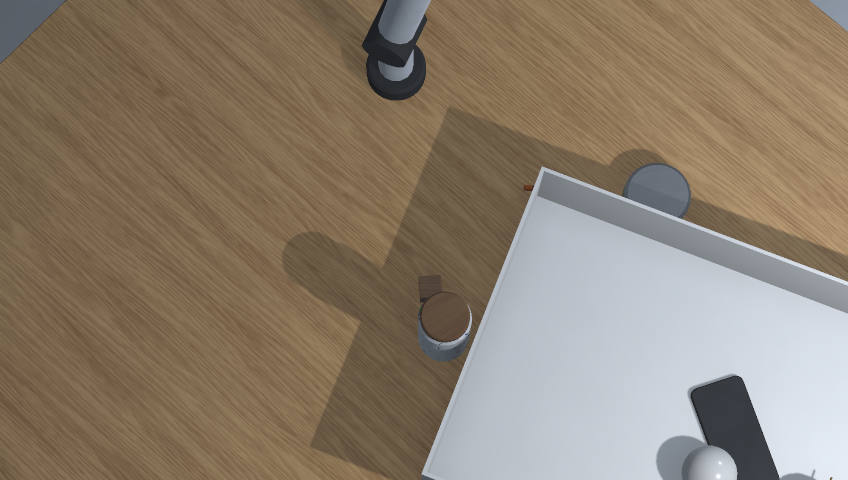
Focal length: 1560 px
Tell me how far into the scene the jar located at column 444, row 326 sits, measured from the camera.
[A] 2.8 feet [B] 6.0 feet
[B]
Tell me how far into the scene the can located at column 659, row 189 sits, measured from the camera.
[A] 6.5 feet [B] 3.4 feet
[A]
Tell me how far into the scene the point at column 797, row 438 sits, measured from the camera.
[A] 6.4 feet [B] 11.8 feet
[A]
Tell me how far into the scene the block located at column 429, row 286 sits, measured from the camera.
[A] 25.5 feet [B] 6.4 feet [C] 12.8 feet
[B]
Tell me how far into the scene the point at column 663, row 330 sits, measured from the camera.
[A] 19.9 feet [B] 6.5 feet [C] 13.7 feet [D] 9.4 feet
[B]
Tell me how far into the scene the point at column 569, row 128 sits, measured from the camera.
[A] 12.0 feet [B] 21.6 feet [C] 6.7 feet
[C]
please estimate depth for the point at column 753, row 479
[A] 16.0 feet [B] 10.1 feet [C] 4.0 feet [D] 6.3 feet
[D]
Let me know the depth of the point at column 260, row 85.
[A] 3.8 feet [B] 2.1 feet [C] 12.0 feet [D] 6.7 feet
[D]
